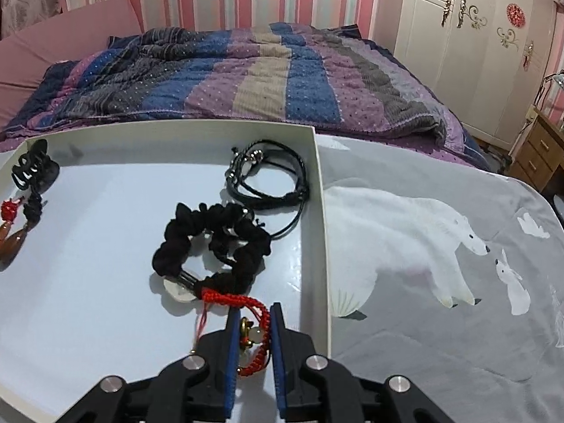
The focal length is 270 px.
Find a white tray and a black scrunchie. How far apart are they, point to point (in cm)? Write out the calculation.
White tray: pixel (80, 309), depth ≈ 14.9 cm
Black scrunchie: pixel (229, 222), depth ≈ 16.5 cm
Gap across the image ≈ 11.5 cm
Depth gap = 16.5 − 14.9 = 1.6 cm
Distance = √(gap across the image² + depth gap²) = √(11.5² + 1.6²) = 11.6 cm
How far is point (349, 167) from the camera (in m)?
0.231
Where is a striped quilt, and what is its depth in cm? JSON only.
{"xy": [322, 79], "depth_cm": 89.2}
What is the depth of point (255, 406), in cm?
12.0
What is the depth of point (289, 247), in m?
0.179
